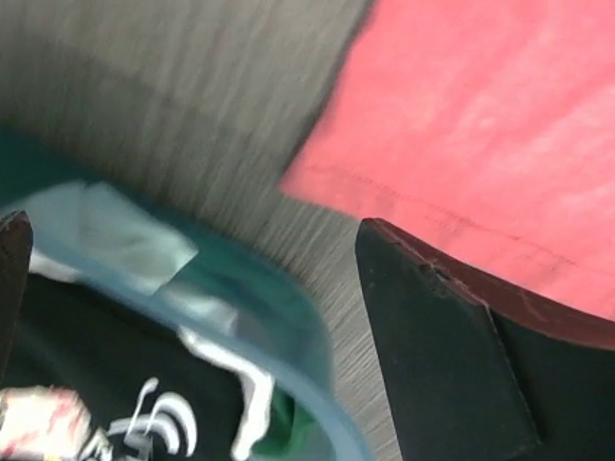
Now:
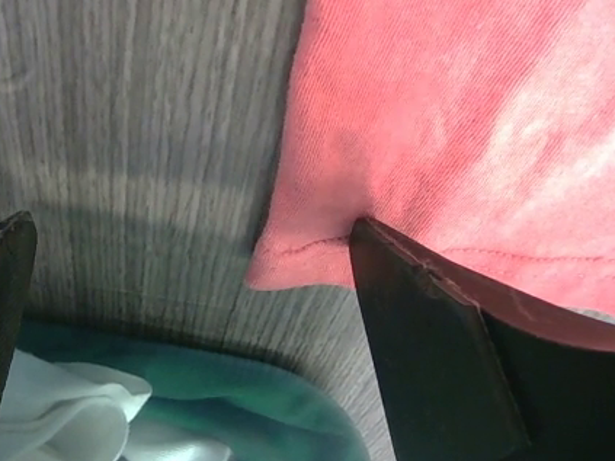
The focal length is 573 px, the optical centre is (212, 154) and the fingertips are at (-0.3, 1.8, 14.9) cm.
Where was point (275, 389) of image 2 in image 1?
[279, 287]
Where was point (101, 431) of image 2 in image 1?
[156, 266]
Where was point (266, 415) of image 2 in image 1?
[267, 301]
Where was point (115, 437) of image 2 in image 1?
[165, 271]
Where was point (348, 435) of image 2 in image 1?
[321, 335]
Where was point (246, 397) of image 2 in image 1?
[257, 284]
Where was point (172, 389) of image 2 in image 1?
[206, 259]
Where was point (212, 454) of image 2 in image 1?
[225, 310]
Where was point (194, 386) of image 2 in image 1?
[225, 263]
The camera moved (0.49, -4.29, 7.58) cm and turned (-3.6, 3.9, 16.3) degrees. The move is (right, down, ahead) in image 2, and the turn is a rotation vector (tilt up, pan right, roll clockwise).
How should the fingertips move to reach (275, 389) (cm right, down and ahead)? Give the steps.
Same point in image 1: (279, 287)
Lens distortion: small
Corrected for the turn = (279, 287) rotated by (3.6, -3.9, -16.3) degrees = (269, 231)
Disparity in y = 231 − 389 = -158 px
Pixels from centre = 231 − 154 = 77 px
Depth = (focal length × move down − pixels from centre × move ahead) / disparity = (573 × (-4.29) − 77 × 7.58) / (-158) = (-2458.17 − 583.66) / (-158) = -3041.83 / (-158) = 19.3 cm
Right of the camera = (x − centre x) × depth / focal length = (275 − 212) × 19.3 / 573 = 2.1 cm
Down from the camera = (y − centre y) × depth / focal length = (389 − 154) × 19.3 / 573 = 7.9 cm
Offset = (right, down, depth) − fingertips = (2.1, 7.9, 19.3) − (-0.3, 1.8, 14.9) = (2.4, 6.1, 4.4) cm
Would closing now pinch that exact spot? no
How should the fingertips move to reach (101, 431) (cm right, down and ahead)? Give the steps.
Same point in image 1: (156, 266)
Lens distortion: small
Corrected for the turn = (156, 266) rotated by (3.6, -3.9, -16.3) degrees = (146, 247)
Disparity in y = 247 − 431 = -184 px
Pixels from centre = 247 − 154 = 93 px
Depth = (focal length × move down − pixels from centre × move ahead) / disparity = (573 × (-4.29) − 93 × 7.58) / (-184) = (-2458.17 − 704.94) / (-184) = -3163.11 / (-184) = 17.2 cm
Right of the camera = (x − centre x) × depth / focal length = (101 − 212) × 17.2 / 573 = -3.3 cm
Down from the camera = (y − centre y) × depth / focal length = (431 − 154) × 17.2 / 573 = 8.3 cm
Offset = (right, down, depth) − fingertips = (-3.3, 8.3, 17.2) − (-0.3, 1.8, 14.9) = (-3.0, 6.5, 2.3) cm
Would closing now pinch that exact spot? no
